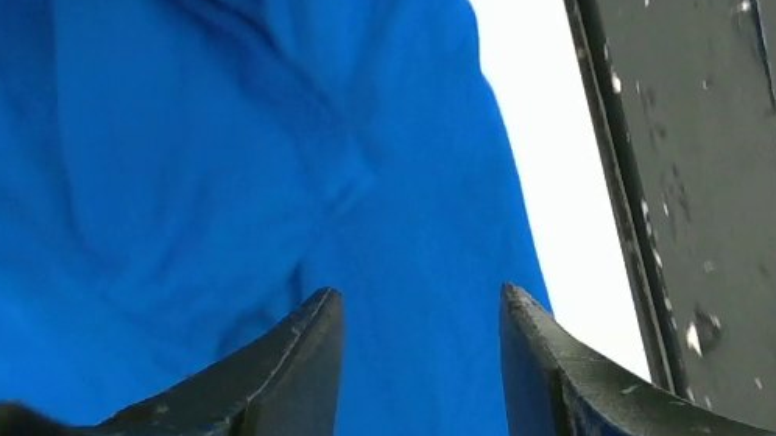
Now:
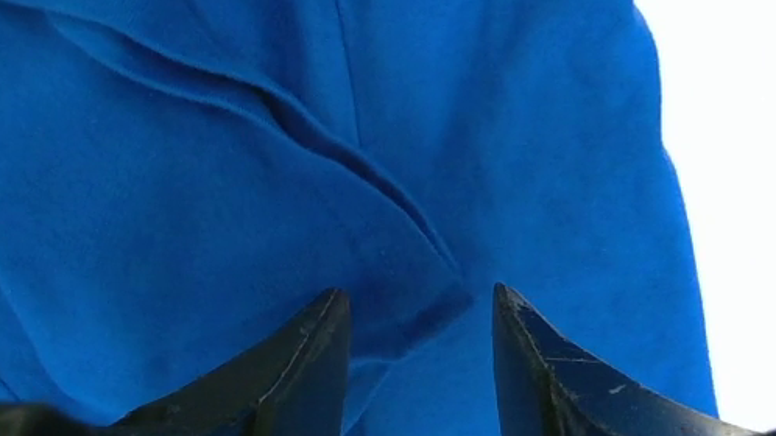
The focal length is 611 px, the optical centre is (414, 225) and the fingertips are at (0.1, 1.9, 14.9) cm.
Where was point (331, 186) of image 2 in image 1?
[289, 93]
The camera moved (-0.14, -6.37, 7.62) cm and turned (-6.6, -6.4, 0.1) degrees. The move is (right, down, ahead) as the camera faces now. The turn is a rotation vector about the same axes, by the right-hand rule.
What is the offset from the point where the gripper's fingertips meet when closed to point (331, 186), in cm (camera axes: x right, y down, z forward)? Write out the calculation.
In image 1: (289, 93)
Lens distortion: small
Without the rotation = (289, 93) rotated by (6.6, 6.4, -0.1) degrees = (356, 20)
Shift in y = 20 - 186 = -166 px
Pixels from centre = 20 - 225 = -205 px
Depth = (focal length * move down - pixels from centre * move ahead) / shift = (611 * (-6.37) - (-205) * 7.62) / (-166) = (-3892.07 - (-1562.1)) / (-166) = -2329.97 / (-166) = 14.0 cm
Right of the camera = (x - centre x) * depth / focal length = (331 - 414) * 14.0 / 611 = -1.9 cm
Down from the camera = (y - centre y) * depth / focal length = (186 - 225) * 14.0 / 611 = -0.9 cm
From the fingertips = (right, down, depth) - fingertips = (-1.9, -0.9, 14.0) - (0.1, 1.9, 14.9) = (-2.0, -2.8, -0.9) cm
Would the fingertips close on that exact spot? no
